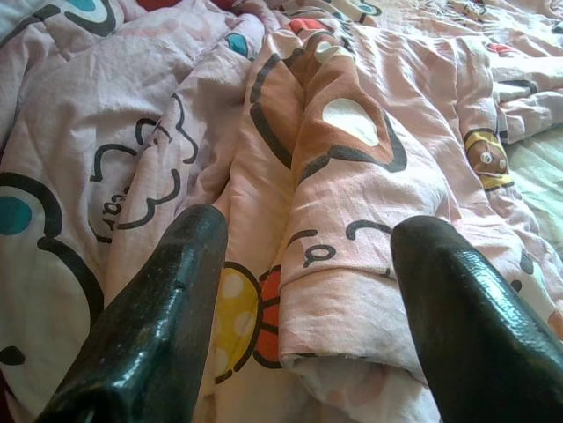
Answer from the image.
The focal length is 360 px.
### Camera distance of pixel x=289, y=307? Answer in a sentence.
That's 15.6 cm.

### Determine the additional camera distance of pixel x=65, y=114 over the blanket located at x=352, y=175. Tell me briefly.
4.6 cm behind.

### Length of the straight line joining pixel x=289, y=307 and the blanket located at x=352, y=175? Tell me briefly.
Around 8.5 cm.

